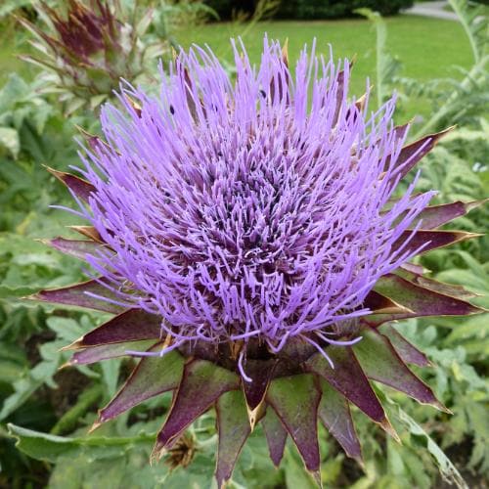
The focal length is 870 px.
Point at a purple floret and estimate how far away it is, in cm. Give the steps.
Pixel: (247, 200)
Opposite edges: (95, 192), (423, 206)
Apparent size = sqrt((423 - 95)**2 + (206 - 192)**2) = 328 px
Physical size ~ 9.7 cm
Depth = focal length * physical size / apparent size = 870 * 9.7 / 328 = 25.7 cm
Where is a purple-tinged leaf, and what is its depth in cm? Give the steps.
Pixel: (417, 301)
Opposite edges: (376, 289), (482, 310)
Apparent size = sqrt((482 - 376)**2 + (310 - 289)**2) = 108 px
Physical size ~ 3.1 cm
Depth = focal length * physical size / apparent size = 870 * 3.1 / 108 = 25.0 cm
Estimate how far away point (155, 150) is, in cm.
27.0
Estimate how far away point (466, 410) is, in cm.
35.1
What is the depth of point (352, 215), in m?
0.245
